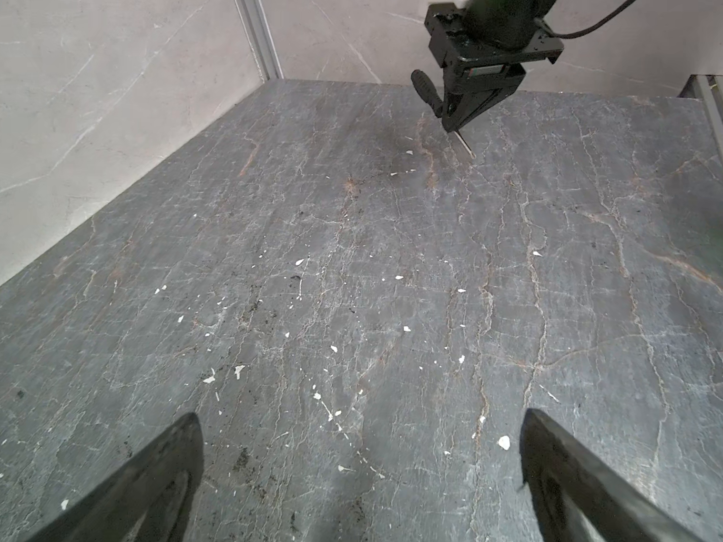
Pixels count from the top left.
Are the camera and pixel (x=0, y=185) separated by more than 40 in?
nope
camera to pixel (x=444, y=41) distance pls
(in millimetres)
Pixel (x=444, y=41) sits about 245 mm away.
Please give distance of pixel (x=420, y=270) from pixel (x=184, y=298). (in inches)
Somewhere around 9.4 in.
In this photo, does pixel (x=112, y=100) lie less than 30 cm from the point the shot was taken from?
nope
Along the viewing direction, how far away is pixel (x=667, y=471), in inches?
Roughly 7.4 in from the viewpoint.
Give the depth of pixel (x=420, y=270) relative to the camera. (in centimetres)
It's about 30.2 cm away.
